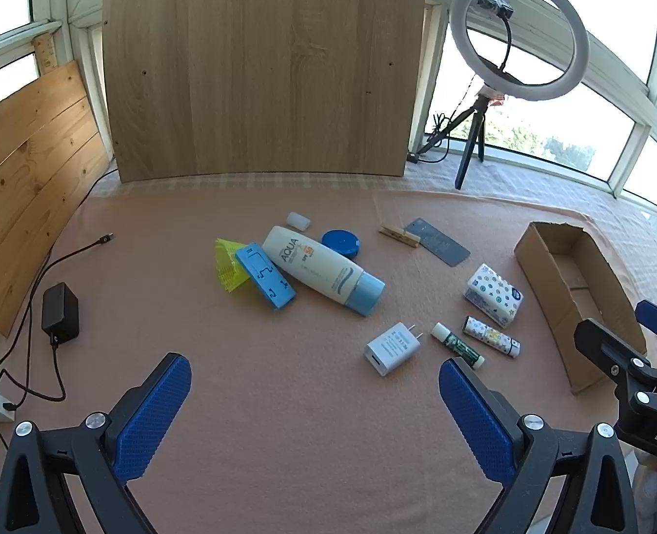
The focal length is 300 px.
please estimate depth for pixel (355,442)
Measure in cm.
The depth is 24.1 centimeters.
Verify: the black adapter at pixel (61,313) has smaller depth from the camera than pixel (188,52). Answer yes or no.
Yes
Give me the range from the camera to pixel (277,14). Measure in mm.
338 millimeters from the camera.
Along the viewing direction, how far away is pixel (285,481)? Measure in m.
Around 0.213 meters.
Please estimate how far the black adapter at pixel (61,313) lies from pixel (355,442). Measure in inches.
About 14.0 inches apart.
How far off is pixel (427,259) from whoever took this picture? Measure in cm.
Estimated at 40.0 centimeters.
